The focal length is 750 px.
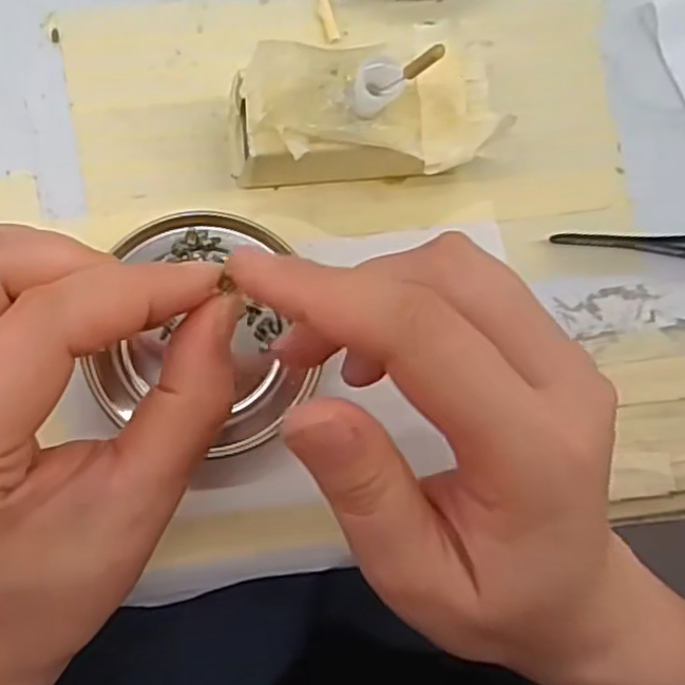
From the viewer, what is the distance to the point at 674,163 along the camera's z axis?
11.48 inches

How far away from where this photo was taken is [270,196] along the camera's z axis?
0.258 metres

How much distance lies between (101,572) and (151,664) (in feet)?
0.675

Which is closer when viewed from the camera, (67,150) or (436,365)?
(436,365)

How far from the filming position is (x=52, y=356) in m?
0.145

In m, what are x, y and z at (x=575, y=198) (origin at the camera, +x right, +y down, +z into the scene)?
(0.082, -0.052, 0.283)

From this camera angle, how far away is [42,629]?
0.557 ft

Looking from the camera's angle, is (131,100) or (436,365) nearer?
(436,365)

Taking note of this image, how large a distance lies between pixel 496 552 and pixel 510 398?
0.123 feet

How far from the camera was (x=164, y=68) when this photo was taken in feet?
0.845

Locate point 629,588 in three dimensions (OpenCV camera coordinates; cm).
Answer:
(7.7, 6.8, 22.3)

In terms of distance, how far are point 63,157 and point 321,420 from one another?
0.156 metres

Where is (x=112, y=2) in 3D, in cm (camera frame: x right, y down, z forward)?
(-8.3, -12.3, 25.6)

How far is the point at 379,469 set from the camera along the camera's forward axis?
16.4 centimetres

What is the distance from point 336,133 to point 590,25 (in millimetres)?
125

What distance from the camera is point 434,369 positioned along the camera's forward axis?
0.524 feet

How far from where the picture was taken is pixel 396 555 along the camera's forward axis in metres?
0.175

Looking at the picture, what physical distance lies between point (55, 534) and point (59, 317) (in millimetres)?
50

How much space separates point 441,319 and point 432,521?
49 mm

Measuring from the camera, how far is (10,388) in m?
0.141
